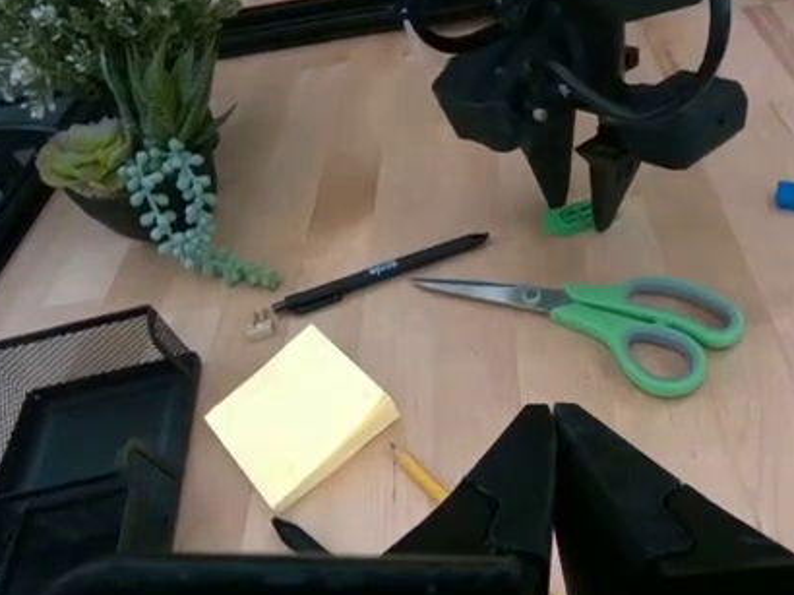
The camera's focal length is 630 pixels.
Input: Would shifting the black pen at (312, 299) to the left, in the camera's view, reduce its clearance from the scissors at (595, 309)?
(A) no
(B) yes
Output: (A) no
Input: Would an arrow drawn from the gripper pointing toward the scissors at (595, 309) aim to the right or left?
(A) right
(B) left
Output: (A) right
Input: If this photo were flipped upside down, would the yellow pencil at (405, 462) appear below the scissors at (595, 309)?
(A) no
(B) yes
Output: (A) no
